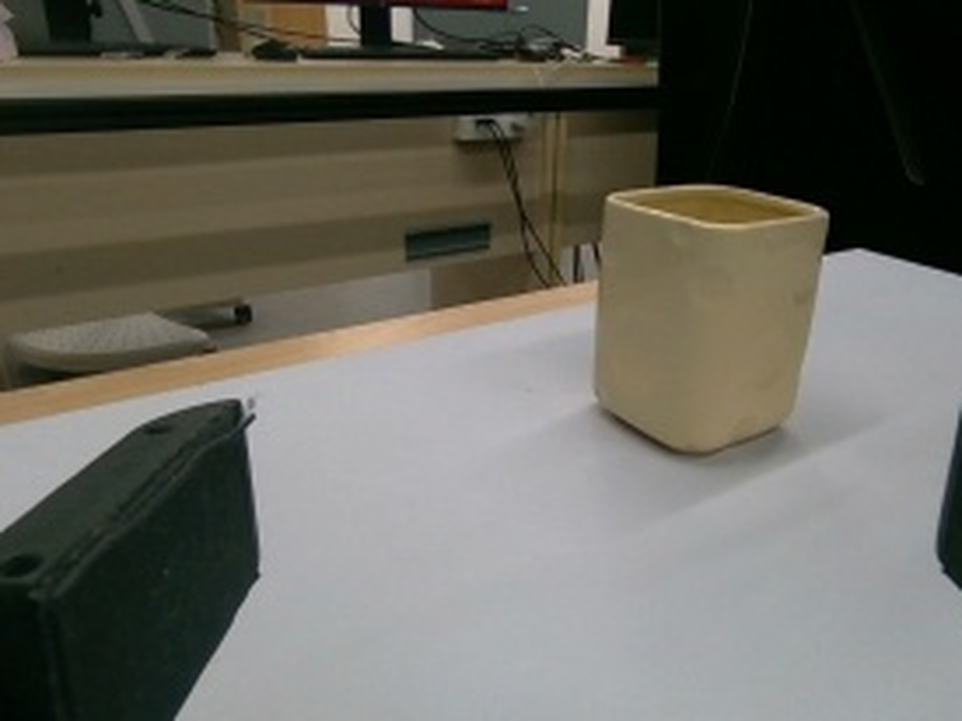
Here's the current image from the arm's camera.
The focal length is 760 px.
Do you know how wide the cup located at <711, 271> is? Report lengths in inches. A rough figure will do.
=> 4 inches
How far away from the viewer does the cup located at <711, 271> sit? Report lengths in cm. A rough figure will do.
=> I'd say 32 centimeters.
